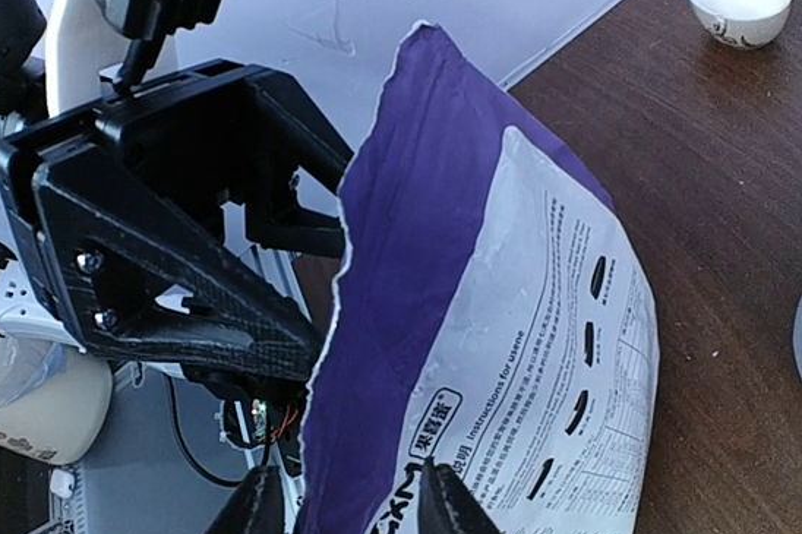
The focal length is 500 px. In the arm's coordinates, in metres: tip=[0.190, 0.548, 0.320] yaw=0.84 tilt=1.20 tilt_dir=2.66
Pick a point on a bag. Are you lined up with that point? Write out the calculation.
Bag: pixel (492, 353)
Where the gripper would land if lowered vertically: (575, 526)
Error right in the picture ≈ 0.019 m (as if seen from straight overhead; perspective puts the point's pixel left of the landing spot)
Error up in the picture ≈ 0.048 m
Picture right, in the arm's axes = (cos(yaw), sin(yaw)) = (cos(0.84), sin(0.84)) = (0.667, 0.745)
Picture up, in the arm's axes = (-sin(yaw), cos(yaw)) = (-0.745, 0.667)
Move = error right × picture right + error up × picture up = 0.019 × (0.667, 0.745) + 0.048 × (-0.745, 0.667) = (-0.023, 0.046) m
Target = tip + move = (0.190, 0.548) + (-0.023, 0.046) = (0.167, 0.594) m
Length of the move = √((-0.023)² + 0.046²) = 0.051 m
Lined up (within 0.02 m)? 0.051 ≥ 0.02, so no
